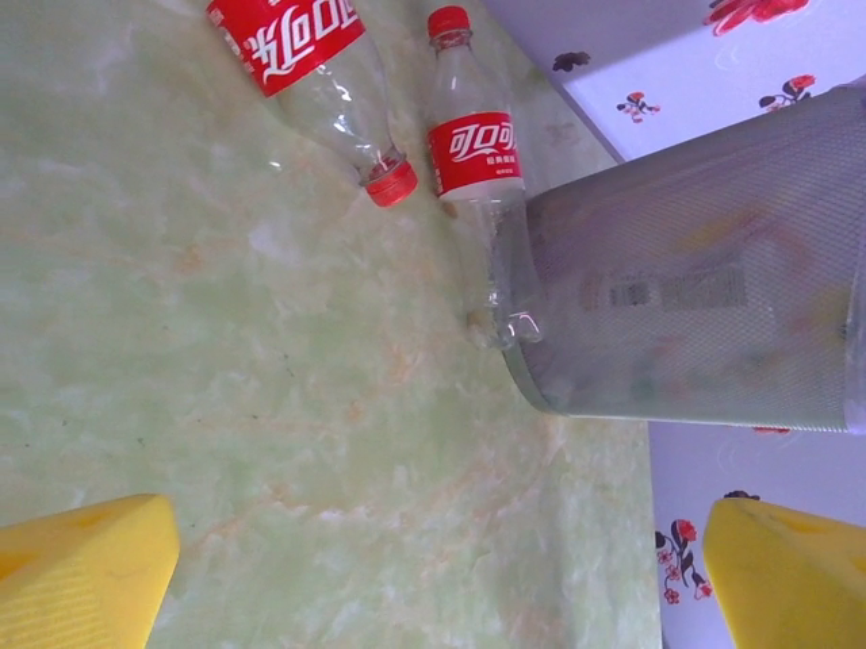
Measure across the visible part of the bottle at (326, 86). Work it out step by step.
True span ≈ 5.8 cm
Endpoints: (285, 116), (377, 50)
Span in pixels = √((377 − 285)² + (116 − 50)²) = 113 px
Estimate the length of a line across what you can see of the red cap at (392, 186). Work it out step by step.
True span ≈ 2.8 cm
Endpoints: (374, 199), (414, 172)
Span in pixels = √((414 − 374)² + (199 − 172)²) = 48 px
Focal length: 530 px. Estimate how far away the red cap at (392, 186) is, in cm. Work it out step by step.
Depth = focal length × true span ÷ span in pixels = 530 × 2.8 ÷ 48 = 30.9 cm
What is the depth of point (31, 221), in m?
0.193
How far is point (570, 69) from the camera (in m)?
0.618
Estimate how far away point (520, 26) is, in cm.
54.4
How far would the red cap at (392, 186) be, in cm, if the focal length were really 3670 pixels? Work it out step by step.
Depth = focal length × true span ÷ span in pixels = 3670 × 2.8 ÷ 48 = 214.1 cm
